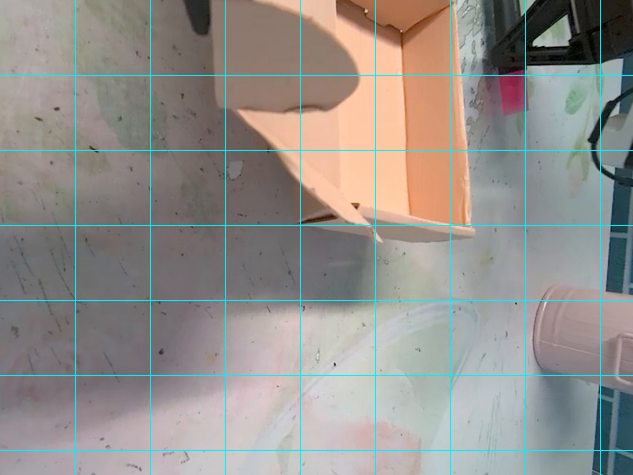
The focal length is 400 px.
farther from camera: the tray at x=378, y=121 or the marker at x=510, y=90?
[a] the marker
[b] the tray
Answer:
[a] the marker
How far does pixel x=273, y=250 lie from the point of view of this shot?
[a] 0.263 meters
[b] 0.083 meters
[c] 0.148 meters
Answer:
[a] 0.263 meters
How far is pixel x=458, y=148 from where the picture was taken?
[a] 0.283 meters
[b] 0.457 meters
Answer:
[a] 0.283 meters
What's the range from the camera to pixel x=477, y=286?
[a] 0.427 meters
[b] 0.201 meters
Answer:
[a] 0.427 meters
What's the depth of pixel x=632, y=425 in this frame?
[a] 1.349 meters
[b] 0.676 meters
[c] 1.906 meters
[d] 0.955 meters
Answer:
[b] 0.676 meters
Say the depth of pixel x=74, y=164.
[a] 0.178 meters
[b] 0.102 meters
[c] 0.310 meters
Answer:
[a] 0.178 meters
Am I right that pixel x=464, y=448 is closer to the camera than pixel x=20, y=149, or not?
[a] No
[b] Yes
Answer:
[a] No
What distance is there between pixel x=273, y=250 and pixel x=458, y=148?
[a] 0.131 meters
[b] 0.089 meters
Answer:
[a] 0.131 meters
